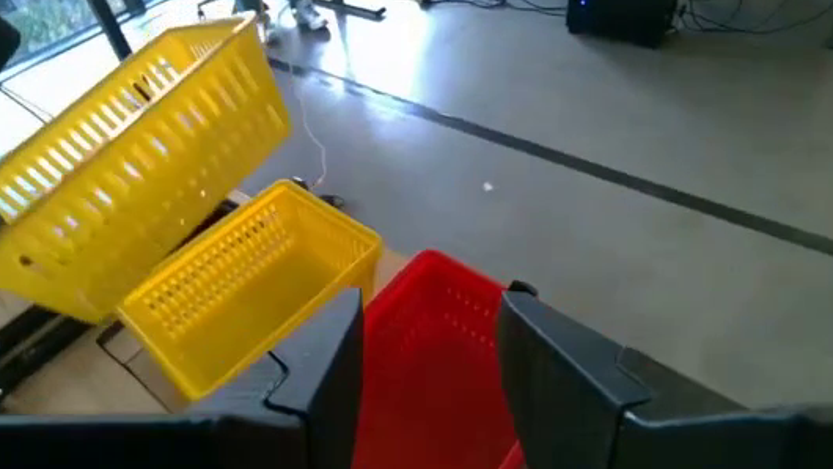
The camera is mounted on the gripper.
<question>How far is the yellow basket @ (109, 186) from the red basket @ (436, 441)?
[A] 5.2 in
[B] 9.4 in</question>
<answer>[B] 9.4 in</answer>
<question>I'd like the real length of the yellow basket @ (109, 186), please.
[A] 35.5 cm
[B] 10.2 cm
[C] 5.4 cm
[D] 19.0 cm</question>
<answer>[D] 19.0 cm</answer>
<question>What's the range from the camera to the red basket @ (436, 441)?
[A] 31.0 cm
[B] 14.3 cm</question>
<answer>[A] 31.0 cm</answer>
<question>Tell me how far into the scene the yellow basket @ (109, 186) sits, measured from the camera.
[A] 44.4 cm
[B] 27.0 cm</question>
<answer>[B] 27.0 cm</answer>
